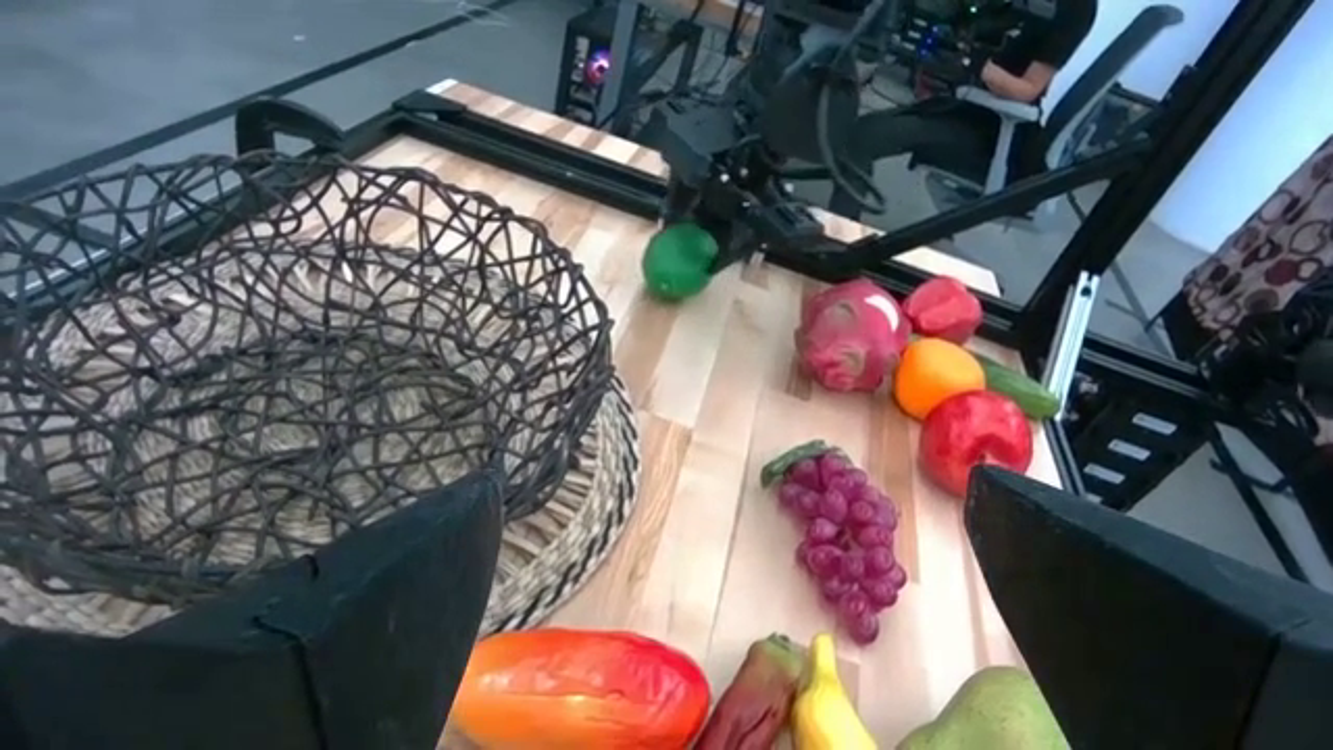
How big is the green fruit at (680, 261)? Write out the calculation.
True span ≈ 6.6 cm
Opposite edges: (680, 223), (680, 298)
Span in the image = 298 - 223 = 75 px
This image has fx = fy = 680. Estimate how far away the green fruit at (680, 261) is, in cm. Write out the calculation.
Distance from the camera = focal length * true span / span in the image = 680 * 6.6 / 75 = 59.8 cm
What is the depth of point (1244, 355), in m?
0.708
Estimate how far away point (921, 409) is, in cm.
57.5
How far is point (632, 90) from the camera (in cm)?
218.4
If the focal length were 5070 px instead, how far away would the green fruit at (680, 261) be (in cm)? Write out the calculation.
Distance from the camera = focal length * true span / span in the image = 5070 * 6.6 / 75 = 446.2 cm
